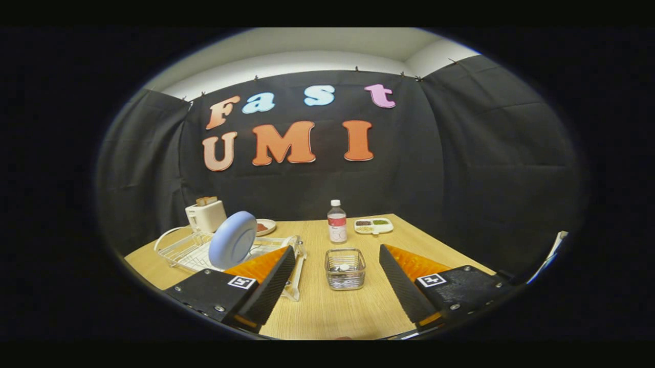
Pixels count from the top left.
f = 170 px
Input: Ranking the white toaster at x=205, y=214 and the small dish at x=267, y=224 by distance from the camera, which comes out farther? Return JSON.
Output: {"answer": "small dish"}
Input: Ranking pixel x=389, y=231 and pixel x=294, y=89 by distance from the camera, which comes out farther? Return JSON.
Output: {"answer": "pixel x=294, y=89"}
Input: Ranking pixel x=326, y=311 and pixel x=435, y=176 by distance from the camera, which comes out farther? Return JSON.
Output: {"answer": "pixel x=435, y=176"}
